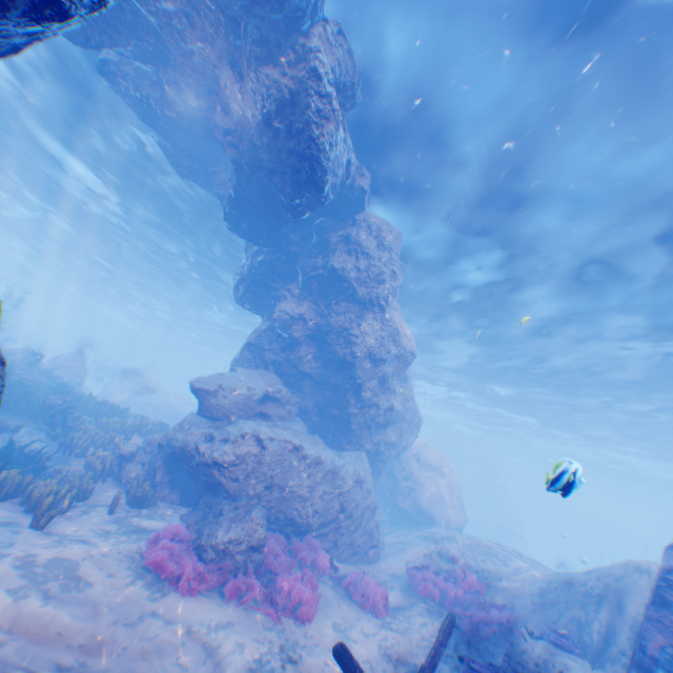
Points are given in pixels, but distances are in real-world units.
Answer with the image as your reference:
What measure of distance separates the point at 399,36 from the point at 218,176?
7.80 metres

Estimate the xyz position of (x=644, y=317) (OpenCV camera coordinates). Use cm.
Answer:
(1326, -84, 1451)

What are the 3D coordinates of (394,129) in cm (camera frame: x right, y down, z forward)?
(179, -635, 1034)

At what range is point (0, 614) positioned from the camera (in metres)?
4.59

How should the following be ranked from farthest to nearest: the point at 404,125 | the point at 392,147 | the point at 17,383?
the point at 17,383 > the point at 392,147 > the point at 404,125

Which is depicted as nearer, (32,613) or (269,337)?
(32,613)

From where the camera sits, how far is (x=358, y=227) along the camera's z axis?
1285 centimetres

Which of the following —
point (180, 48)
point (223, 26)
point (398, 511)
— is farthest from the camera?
point (398, 511)

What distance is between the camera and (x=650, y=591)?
6129 millimetres

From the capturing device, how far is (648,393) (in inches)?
816

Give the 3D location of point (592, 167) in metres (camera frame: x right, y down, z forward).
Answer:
(7.24, -4.77, 9.52)

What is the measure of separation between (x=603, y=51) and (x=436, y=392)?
30.6 meters

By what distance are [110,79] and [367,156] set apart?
811 cm

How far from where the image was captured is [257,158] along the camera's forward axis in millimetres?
9336

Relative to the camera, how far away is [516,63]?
26.0 feet

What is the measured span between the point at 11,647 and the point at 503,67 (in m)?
13.7

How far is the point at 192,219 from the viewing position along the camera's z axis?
18844mm

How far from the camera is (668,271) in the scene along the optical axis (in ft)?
39.2

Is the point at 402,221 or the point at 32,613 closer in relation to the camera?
the point at 32,613

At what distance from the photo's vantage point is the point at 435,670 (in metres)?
7.68

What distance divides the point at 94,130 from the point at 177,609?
59.4ft

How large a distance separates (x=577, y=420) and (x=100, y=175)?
38525 millimetres
